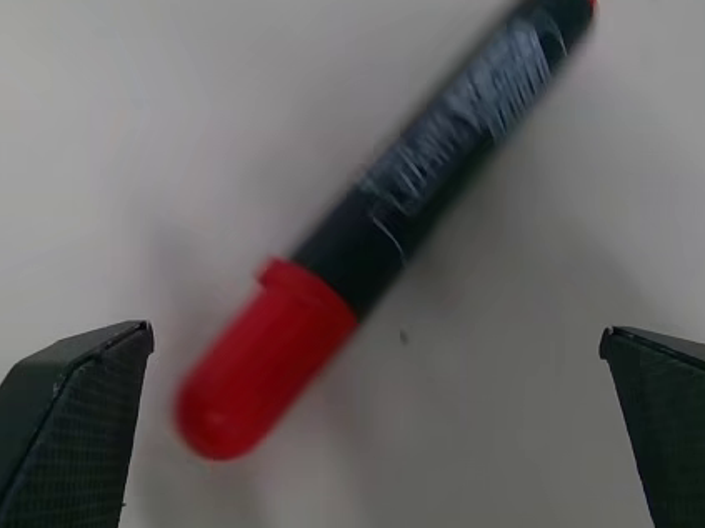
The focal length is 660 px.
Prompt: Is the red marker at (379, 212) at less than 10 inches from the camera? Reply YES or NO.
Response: YES.

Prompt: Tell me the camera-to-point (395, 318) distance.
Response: Approximately 4.9 inches.

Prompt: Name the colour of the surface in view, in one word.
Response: White

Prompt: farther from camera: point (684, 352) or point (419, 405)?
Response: Point (419, 405).

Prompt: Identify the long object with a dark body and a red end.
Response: It is a marker pen.

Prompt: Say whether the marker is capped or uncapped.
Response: The marker is capped.

